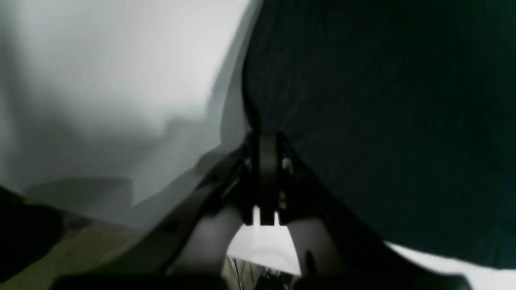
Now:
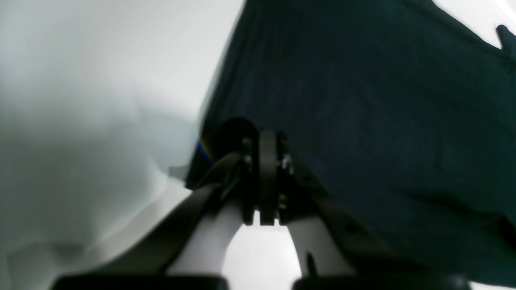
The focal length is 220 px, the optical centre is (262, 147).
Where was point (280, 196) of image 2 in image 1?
on the gripper
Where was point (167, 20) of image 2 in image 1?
out of view
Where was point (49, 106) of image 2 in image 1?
out of view
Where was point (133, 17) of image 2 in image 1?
out of view
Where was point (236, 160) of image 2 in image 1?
on the gripper
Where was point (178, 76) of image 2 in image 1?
out of view
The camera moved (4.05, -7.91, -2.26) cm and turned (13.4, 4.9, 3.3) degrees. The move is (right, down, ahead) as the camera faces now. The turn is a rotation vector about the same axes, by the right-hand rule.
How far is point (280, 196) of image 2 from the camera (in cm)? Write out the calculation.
Match in image 1: it moves with the camera, so can't triangulate
Depth by eye ~ 9.9 cm
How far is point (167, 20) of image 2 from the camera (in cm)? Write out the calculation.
Match in image 1: out of view, so can't triangulate
Depth by eye ~ 20.2 cm
